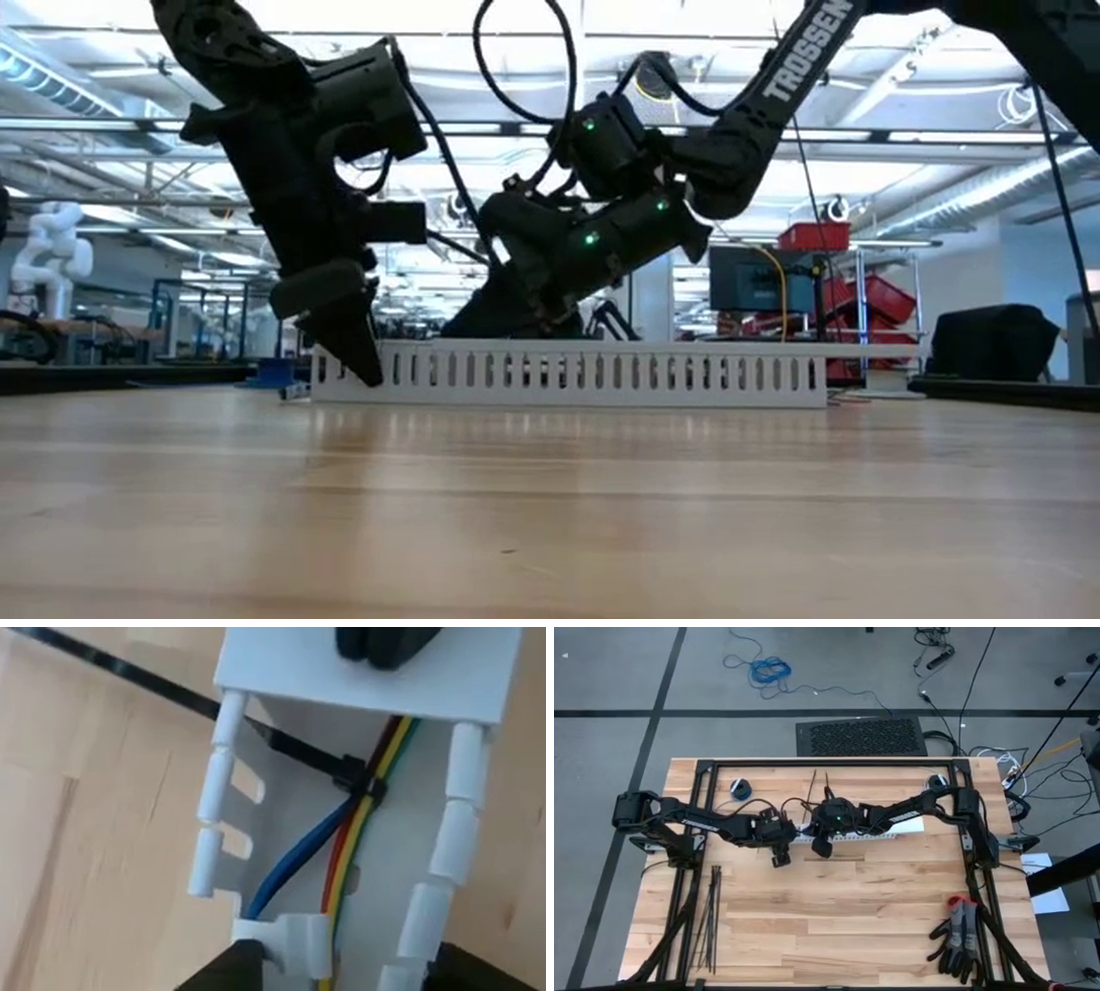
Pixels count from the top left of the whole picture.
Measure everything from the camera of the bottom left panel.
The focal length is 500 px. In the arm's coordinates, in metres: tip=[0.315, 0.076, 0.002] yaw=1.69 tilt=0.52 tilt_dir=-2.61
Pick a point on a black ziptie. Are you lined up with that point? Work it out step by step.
Black ziptie: at (358, 778)
Going straight down, the gripper lands at: (352, 963)
Error right in the image: about 0.003 m
Error up in the image: about 0.040 m
Image right, in the arm's axes = (cos(yaw), sin(yaw)) = (cos(1.69), sin(1.69)) = (-0.119, 0.993)
Image up, in the arm's axes = (-sin(yaw), cos(yaw)) = (-0.993, -0.119)
Move = error right * image right + error up * image up = 0.003 * (-0.119, 0.993) + 0.040 * (-0.993, -0.119) = (-0.040, -0.002) m
New position = tip + move = (0.315, 0.076) + (-0.040, -0.002) = (0.275, 0.074) m
Length of the move = sqrt((-0.040)^2 + (-0.002)^2) = 0.040 m
Lined up (within 0.02 m)? 0.040 >= 0.02, so no
